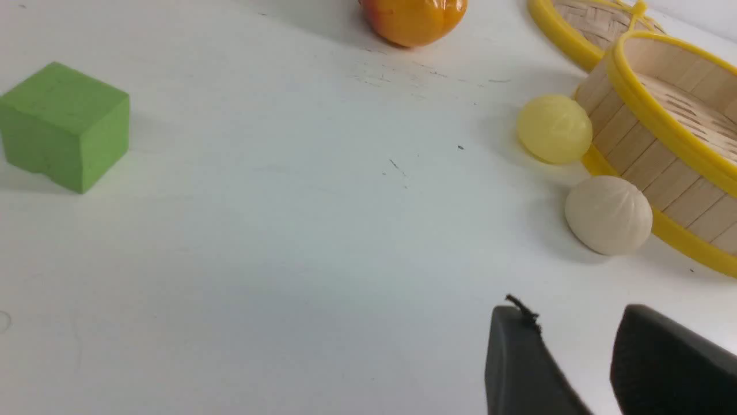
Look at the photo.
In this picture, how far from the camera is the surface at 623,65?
0.378 meters.
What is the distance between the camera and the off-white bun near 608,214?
0.310 meters.
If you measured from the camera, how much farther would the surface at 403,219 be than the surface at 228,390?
0.094 meters.
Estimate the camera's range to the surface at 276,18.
0.376 meters.
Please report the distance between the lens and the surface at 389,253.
0.263 meters.
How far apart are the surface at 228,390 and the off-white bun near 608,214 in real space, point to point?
0.236 meters.
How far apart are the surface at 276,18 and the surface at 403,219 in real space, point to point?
0.192 meters.
